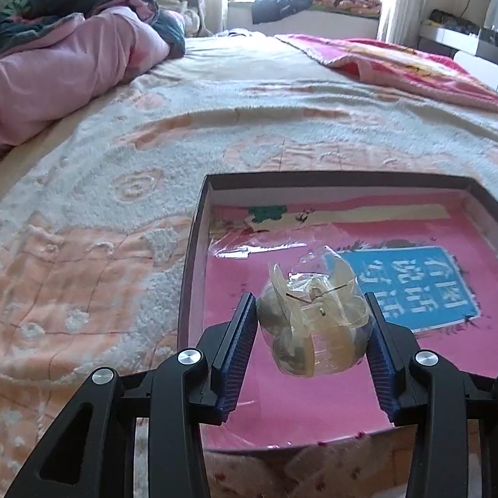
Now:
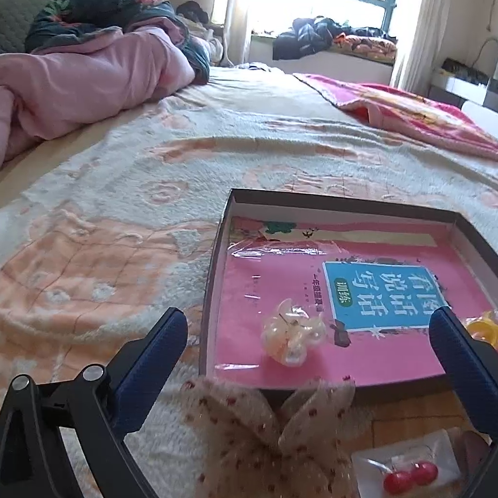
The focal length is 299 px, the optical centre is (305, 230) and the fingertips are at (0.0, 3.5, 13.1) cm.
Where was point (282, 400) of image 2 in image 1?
[283, 462]
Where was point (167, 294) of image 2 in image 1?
[143, 317]
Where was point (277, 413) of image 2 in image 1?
[278, 474]
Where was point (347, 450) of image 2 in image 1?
[366, 494]
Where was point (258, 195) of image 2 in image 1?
[239, 179]
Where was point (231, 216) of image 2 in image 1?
[209, 207]
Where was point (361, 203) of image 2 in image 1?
[361, 175]
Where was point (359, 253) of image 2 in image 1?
[364, 236]
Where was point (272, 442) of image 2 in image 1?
out of view
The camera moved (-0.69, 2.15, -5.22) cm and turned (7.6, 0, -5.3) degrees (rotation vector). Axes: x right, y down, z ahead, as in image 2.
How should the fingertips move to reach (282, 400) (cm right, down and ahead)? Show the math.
In image 1: (283, 462)
Lens distortion: too large to triangulate
Depth by eye ~ 14.5 cm
Right of the camera ~ -1.3 cm
Down from the camera ~ 9.4 cm
Offset = (right, down, depth) - fingertips = (-1.3, 9.4, 14.5) - (0.0, 3.5, 13.1) = (-1.3, 5.9, 1.4) cm
Would the fingertips close on that exact spot? no
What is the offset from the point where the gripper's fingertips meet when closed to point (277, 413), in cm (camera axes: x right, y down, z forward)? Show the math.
In image 1: (278, 474)
Lens distortion: too large to triangulate
Depth by eye ~ 13.7 cm
Right of the camera ~ -1.5 cm
Down from the camera ~ 9.7 cm
Offset = (right, down, depth) - fingertips = (-1.5, 9.7, 13.7) - (0.0, 3.5, 13.1) = (-1.5, 6.2, 0.6) cm
Would the fingertips close on that exact spot? no
